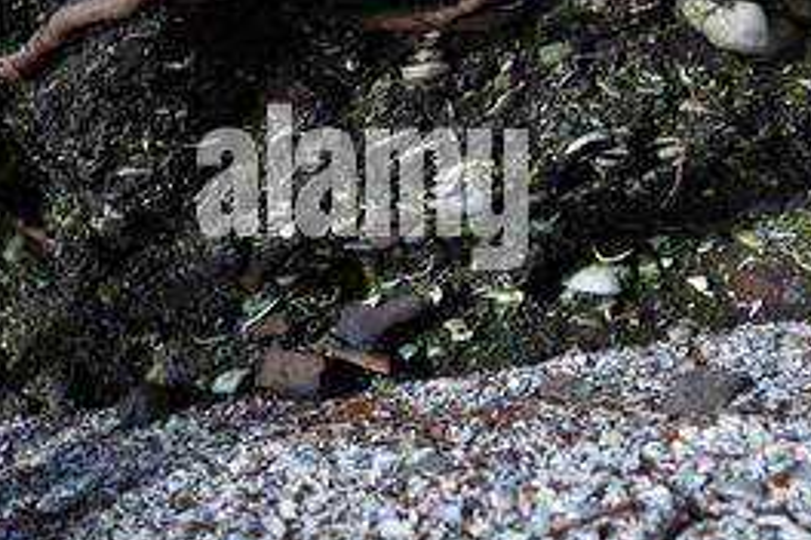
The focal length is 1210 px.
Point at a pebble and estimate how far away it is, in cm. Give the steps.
Location: (732, 26)
Edges: (683, 4), (778, 44)
Apparent size = sqrt((778 - 683)^2 + (44 - 4)^2) = 103 px
Real size: about 7.3 cm
Distance from the camera = focal length * real size / apparent size = 1210 * 7.3 / 103 = 85.8 cm
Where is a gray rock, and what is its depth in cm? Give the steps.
Location: (705, 391)
Edges: (665, 403), (751, 381)
Apparent size = sqrt((751 - 665)^2 + (403 - 381)^2) = 89 px
Real size: about 5.9 cm
Distance from the camera = focal length * real size / apparent size = 1210 * 5.9 / 89 = 80.2 cm
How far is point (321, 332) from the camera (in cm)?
99.1
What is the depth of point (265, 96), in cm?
95.3
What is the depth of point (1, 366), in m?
1.07
